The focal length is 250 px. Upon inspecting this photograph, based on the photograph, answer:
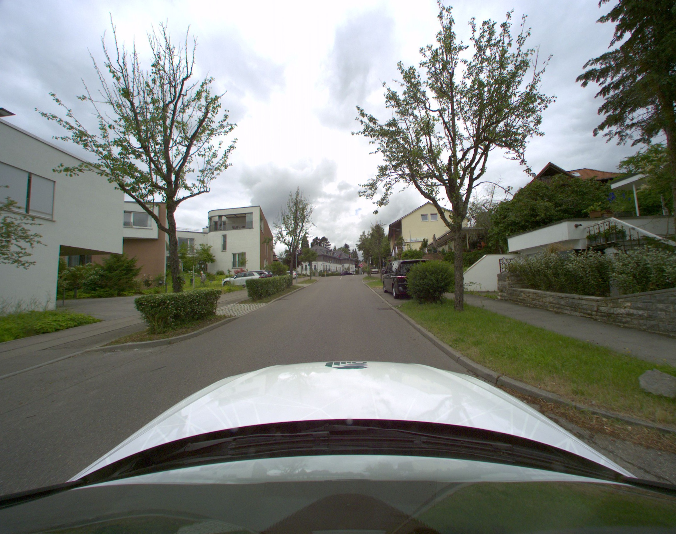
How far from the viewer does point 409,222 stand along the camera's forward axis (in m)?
40.2

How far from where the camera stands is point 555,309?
7.67 m

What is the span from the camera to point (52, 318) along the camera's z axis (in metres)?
8.00

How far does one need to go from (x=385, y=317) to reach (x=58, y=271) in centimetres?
1548

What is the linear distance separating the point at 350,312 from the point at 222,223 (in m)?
40.7

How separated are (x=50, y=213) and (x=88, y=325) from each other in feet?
24.8

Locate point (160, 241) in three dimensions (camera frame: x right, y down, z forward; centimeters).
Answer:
(-1931, -247, 2683)

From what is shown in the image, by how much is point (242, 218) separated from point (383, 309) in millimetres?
39039

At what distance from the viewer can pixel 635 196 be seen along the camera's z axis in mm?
10788

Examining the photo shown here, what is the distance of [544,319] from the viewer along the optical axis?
6544mm

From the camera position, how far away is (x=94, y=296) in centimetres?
1984

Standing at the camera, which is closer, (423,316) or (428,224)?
(423,316)

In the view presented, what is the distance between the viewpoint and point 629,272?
6249mm

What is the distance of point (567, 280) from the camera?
25.5ft

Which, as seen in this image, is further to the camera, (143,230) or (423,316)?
(143,230)

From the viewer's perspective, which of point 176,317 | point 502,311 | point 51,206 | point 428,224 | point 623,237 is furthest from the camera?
point 428,224

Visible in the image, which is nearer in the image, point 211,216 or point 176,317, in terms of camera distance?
point 176,317

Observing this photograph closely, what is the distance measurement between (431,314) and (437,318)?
305 millimetres

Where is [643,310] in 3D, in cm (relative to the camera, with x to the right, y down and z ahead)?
(643, 95, 541)

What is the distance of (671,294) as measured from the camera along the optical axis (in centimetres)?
496

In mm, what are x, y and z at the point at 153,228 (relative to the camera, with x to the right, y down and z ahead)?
(-19725, -3799, 26411)

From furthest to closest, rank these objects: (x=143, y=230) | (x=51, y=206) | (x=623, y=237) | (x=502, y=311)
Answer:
(x=143, y=230)
(x=51, y=206)
(x=623, y=237)
(x=502, y=311)

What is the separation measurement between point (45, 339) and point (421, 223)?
3985 centimetres
